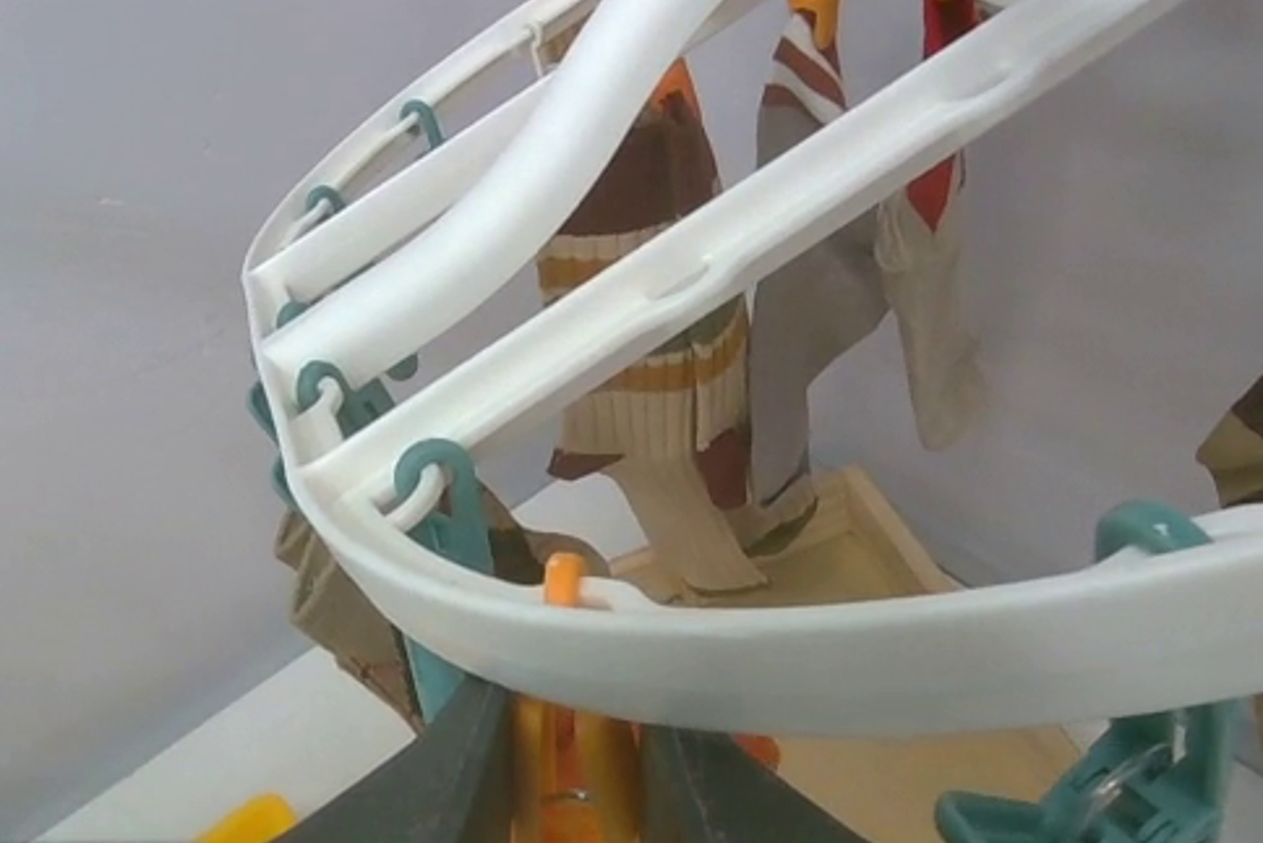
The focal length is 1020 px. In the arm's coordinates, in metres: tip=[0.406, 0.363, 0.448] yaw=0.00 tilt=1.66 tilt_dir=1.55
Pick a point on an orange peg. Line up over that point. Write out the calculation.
Orange peg: pixel (580, 828)
Where the gripper would land: (572, 689)
Offset right in the image ~ 0.001 m
Offset up in the image ~ -0.024 m
Image right, in the arm's axes = (cos(yaw), sin(yaw)) = (cos(0.00), sin(0.00)) = (1.000, 0.000)
Image up, in the arm's axes = (-sin(yaw), cos(yaw)) = (0.000, 1.000)
Move = offset right * image right + offset up * image up = 0.001 * (1.000, 0.000) + (-0.024) * (0.000, 1.000) = (0.001, -0.024) m
Target = tip + move = (0.406, 0.363) + (0.001, -0.024) = (0.407, 0.339) m
Distance to move = sqrt(0.001**2 + (-0.024)**2) = 0.024 m
Lined up already (within 0.02 m)? 0.024 >= 0.02, so no
